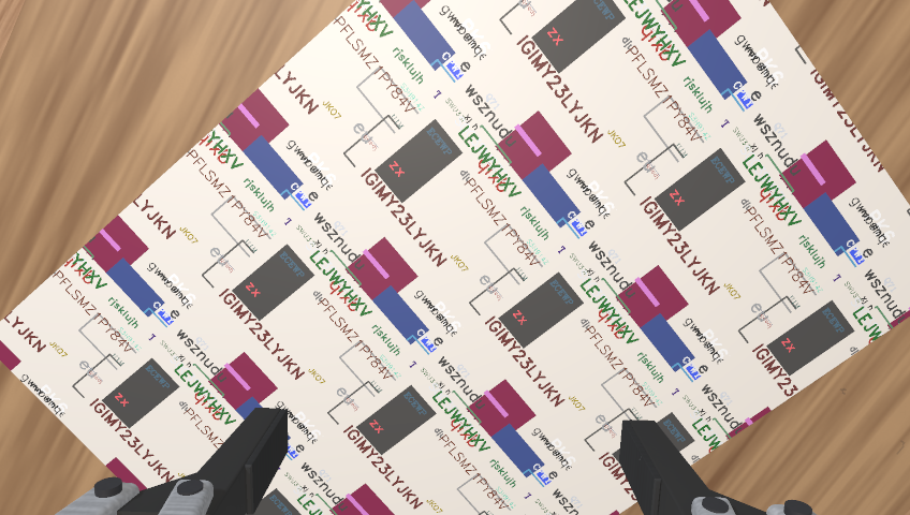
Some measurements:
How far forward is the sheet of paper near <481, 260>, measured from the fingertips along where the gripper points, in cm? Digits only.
8.1
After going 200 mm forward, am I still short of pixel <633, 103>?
No
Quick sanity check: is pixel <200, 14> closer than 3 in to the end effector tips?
No
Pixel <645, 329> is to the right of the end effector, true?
Yes
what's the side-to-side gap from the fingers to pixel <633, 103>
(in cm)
6.0 right
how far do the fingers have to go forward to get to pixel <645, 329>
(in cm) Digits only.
8.1
